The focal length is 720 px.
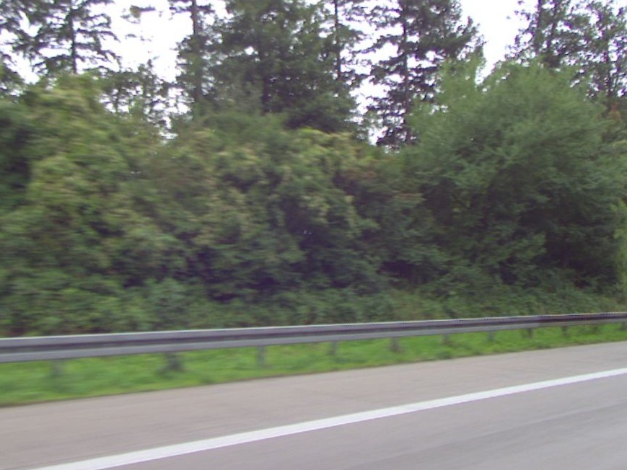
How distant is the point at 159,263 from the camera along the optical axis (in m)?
16.2

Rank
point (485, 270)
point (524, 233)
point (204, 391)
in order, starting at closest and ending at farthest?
1. point (204, 391)
2. point (485, 270)
3. point (524, 233)

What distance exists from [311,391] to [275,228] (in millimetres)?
9121

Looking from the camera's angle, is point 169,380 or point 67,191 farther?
point 67,191

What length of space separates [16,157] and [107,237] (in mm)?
2863

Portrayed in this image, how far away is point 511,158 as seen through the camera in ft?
80.3

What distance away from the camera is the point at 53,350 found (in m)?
9.18

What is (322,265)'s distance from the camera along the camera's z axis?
2075 centimetres

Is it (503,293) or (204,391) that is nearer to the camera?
(204,391)

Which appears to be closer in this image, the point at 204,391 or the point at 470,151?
the point at 204,391

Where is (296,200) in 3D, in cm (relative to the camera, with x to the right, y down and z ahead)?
(-48, -86, 1892)

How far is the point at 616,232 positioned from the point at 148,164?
75.7 ft

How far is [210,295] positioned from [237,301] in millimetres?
868

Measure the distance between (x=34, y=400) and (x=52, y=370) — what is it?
2819mm

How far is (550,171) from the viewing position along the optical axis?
26387 mm

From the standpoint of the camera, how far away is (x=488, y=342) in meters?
18.0

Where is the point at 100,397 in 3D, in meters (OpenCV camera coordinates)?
(-2.70, 1.99, 8.74)

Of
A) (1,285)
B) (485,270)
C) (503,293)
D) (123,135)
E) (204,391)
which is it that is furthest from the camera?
(503,293)

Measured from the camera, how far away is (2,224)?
44.5 feet

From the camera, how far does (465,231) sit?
26.7m

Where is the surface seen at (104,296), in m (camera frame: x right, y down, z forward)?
(-4.32, 1.22, 14.42)

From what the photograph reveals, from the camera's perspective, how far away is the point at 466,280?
24.8 m

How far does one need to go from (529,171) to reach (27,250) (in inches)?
730
